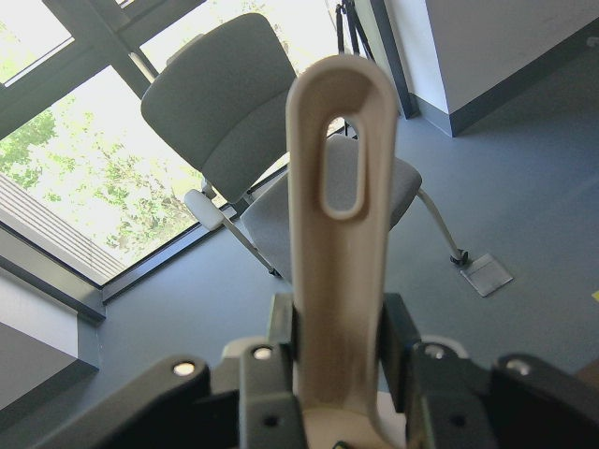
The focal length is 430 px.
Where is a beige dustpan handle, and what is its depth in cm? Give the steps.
Position in the image: (338, 245)
Endpoints: (291, 233), (385, 239)
Span in pixels = √((385 - 291)² + (239 - 233)²) = 94 px
Actual span ≈ 2.9 cm
Depth = focal length · actual span / span in pixels = 430 · 2.9 / 94 = 13.3 cm
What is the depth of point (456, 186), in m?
1.680
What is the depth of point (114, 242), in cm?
226.1
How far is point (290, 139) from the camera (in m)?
0.124
